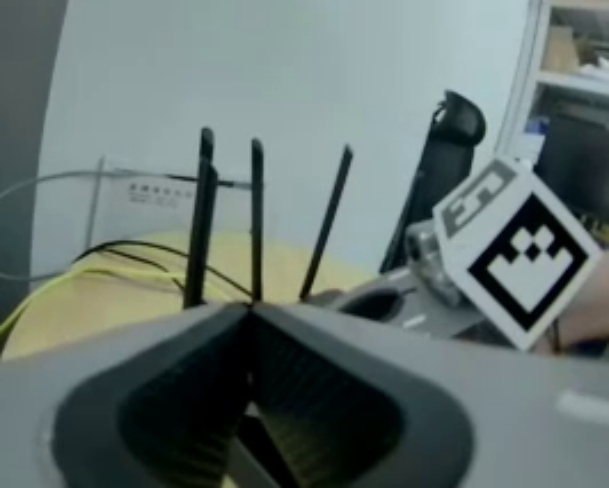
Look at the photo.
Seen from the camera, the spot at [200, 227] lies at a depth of 19.1 centimeters.
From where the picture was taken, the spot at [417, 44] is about 71.2 centimeters away.
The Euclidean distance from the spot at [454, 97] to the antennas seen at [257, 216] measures 100.9 centimeters.
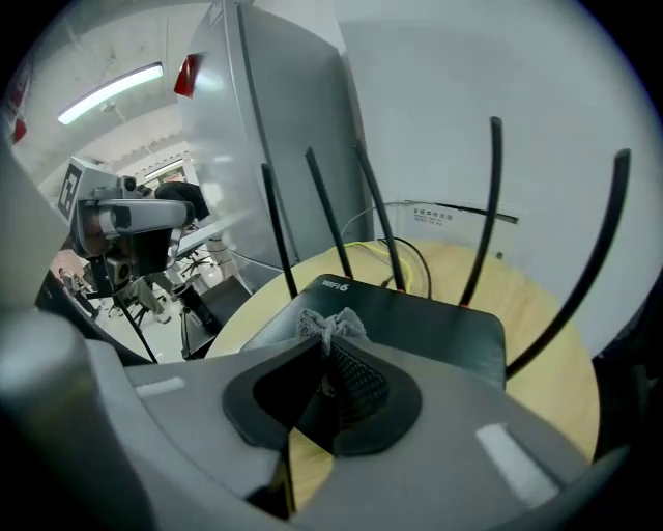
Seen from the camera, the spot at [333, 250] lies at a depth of 39.5 centimeters.
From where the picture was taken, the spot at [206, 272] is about 202.8 centimeters away.
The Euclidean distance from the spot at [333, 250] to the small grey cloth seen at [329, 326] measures 28.9 centimeters.
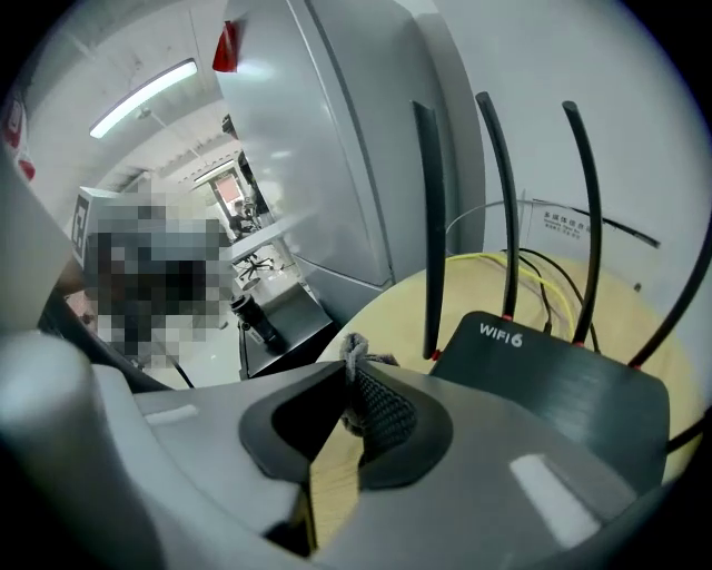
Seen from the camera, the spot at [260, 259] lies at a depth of 248.1 centimeters.
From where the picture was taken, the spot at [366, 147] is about 22.4 centimeters away.
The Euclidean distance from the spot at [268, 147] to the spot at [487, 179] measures 52.0 centimeters.
